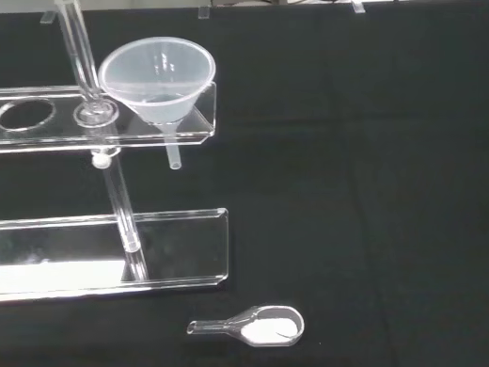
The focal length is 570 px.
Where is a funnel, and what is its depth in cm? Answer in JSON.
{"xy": [158, 75], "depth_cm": 49.1}
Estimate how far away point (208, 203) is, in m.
0.66
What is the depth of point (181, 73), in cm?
49.2
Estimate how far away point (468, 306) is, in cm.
56.7
